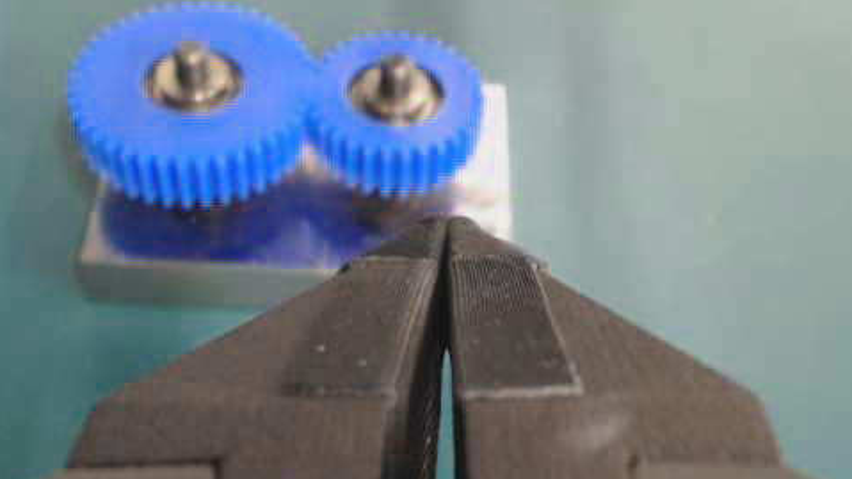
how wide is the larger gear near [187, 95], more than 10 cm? no
